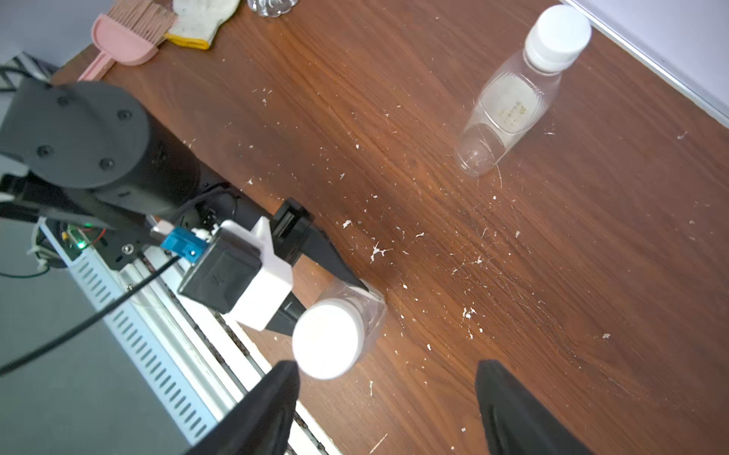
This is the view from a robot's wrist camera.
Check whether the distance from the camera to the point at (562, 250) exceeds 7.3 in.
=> Yes
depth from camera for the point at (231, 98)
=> 16.2 in.
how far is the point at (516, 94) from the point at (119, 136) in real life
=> The distance is about 11.6 in.
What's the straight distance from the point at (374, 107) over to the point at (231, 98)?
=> Around 9.2 in, point to point.
